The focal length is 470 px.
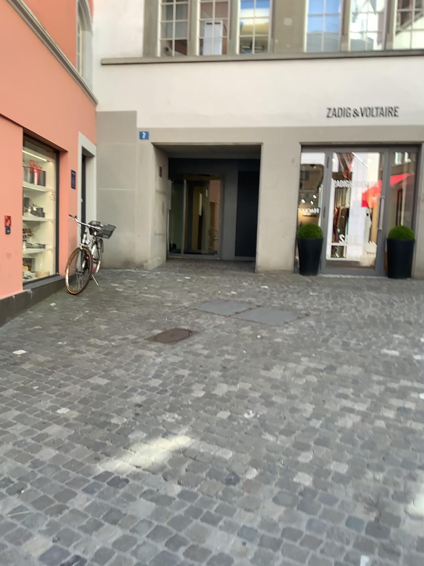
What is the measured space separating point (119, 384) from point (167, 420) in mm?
697

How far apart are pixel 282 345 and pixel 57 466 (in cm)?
250

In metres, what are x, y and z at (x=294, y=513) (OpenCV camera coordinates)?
(0.36, 1.03, 2.10)

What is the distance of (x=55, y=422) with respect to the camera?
2.92 m

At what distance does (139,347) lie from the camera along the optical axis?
14.3 feet

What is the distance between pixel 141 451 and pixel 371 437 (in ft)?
4.33

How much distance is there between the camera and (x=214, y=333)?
478 centimetres

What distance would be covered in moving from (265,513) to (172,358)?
2.11m

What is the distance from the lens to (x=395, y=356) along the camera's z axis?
13.5 feet

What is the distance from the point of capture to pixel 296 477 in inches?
92.9

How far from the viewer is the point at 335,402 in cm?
321

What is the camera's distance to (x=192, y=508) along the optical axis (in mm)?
2119

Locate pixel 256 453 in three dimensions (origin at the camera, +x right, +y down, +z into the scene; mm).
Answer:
(237, 940, 2578)

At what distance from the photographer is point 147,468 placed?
242 cm

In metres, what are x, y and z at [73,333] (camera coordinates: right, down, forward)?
(-1.41, 0.53, 4.75)

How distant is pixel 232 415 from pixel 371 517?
1.12m

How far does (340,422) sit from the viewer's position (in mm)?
2926

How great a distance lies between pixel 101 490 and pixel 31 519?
0.33 meters
